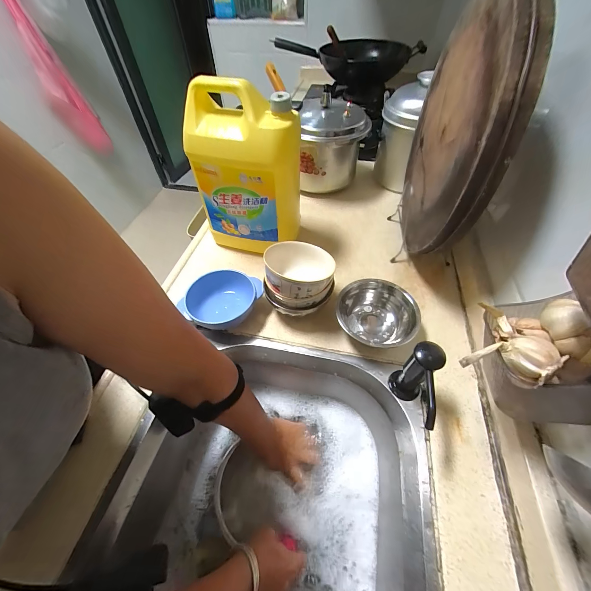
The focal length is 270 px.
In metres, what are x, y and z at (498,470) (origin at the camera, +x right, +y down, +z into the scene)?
(0.258, 0.222, 0.344)

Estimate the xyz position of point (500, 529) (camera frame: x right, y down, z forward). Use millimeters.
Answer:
(235, 269, 311)

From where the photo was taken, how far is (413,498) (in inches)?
13.35

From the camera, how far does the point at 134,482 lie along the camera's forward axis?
14.14 inches

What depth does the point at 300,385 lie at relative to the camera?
53.6 centimetres

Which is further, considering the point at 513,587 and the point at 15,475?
the point at 513,587

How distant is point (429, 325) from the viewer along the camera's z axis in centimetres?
48.0

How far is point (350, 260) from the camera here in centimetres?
57.1

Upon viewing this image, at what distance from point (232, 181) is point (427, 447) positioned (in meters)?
0.51

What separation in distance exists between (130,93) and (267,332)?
228.5cm

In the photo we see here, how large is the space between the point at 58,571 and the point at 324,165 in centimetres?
81.7

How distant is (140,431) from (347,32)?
4.807 feet

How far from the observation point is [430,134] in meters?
0.49

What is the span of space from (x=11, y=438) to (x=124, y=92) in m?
2.49

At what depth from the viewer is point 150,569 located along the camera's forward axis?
27.7 centimetres

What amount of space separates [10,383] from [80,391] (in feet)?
0.25

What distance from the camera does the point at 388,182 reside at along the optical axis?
73.1 cm

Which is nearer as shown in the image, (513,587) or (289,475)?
(513,587)

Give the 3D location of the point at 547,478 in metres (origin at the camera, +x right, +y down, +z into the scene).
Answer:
(0.280, 0.203, 0.301)

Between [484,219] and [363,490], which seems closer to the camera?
[363,490]

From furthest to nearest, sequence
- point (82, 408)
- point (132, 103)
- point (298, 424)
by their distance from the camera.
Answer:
point (132, 103)
point (298, 424)
point (82, 408)

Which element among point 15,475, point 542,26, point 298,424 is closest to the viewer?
point 15,475

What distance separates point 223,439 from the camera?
492mm
